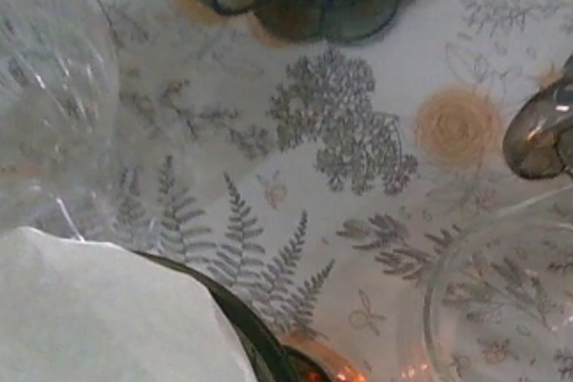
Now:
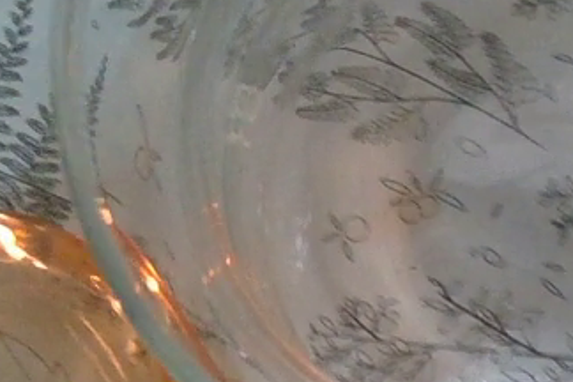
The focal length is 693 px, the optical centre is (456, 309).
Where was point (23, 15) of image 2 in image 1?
[301, 234]
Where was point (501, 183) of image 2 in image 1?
[535, 348]
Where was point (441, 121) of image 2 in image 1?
[509, 315]
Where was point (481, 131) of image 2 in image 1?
[528, 323]
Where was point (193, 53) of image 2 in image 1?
[390, 267]
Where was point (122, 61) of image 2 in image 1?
[352, 265]
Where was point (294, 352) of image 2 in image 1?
out of view
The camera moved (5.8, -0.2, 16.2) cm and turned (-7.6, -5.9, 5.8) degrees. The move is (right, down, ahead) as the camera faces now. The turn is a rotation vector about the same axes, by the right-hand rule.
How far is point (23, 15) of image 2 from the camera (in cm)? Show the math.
Match in image 1: (301, 234)
Lens distortion: too large to triangulate
Estimated depth ≈ 16.4 cm
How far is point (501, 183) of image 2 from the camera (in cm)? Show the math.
Match in image 1: (535, 348)
Lens distortion: small
With the camera's turn undone = (535, 348) rotated by (7.6, 5.9, -5.8) degrees = (608, 244)
Shift in x = 608 − 501 = 107 px
Pixels from centre = 608 − 456 = 152 px
Depth = (focal length × move right − pixels from centre × move ahead) / shift = (693 × 5.8 − 152 × 16.2) / 107 = (4019.4 − 2462.4) / 107 = 1557 / 107 = 14.6 cm
